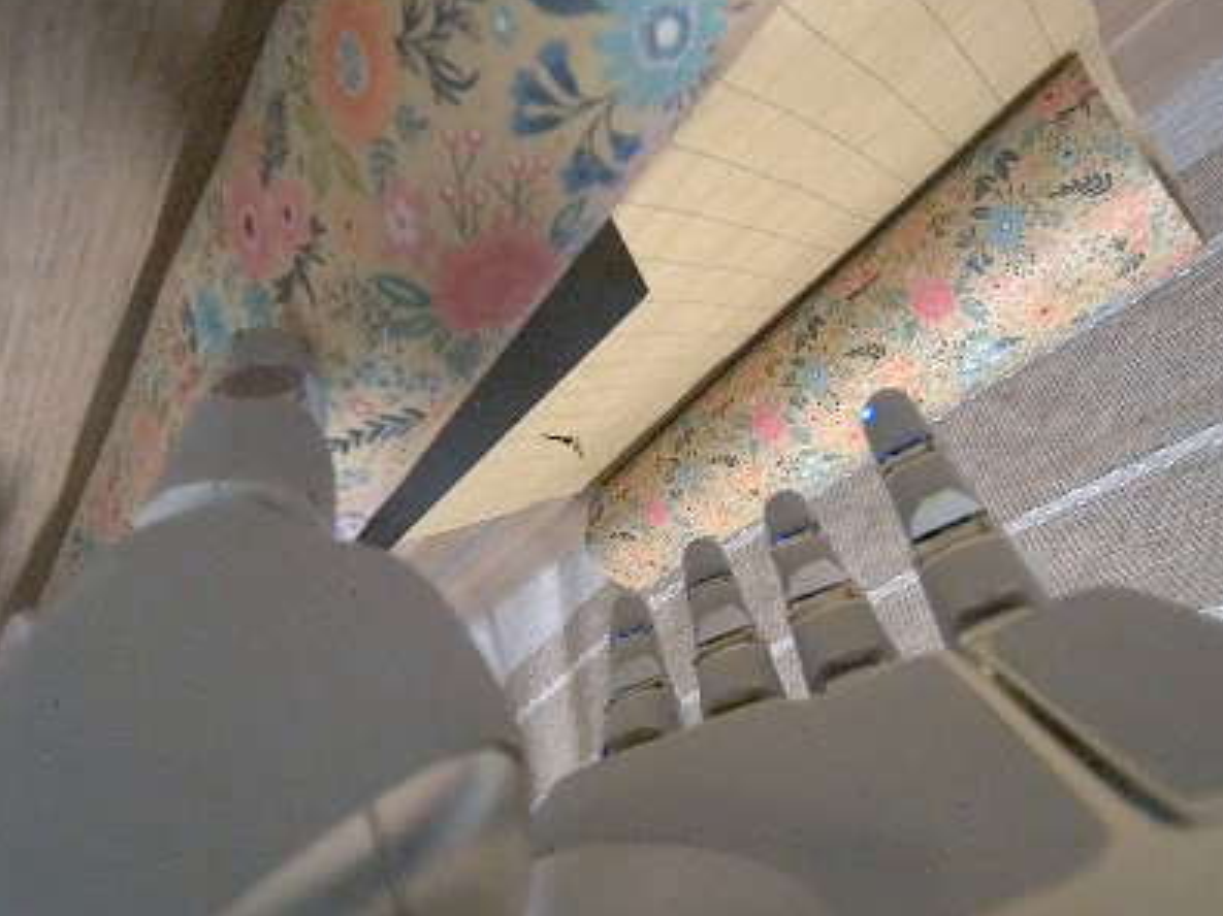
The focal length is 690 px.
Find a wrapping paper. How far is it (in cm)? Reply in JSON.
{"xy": [1044, 224], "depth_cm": 36.2}
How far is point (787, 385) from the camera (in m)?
0.48
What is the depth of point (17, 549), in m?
0.27
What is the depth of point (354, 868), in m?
0.05
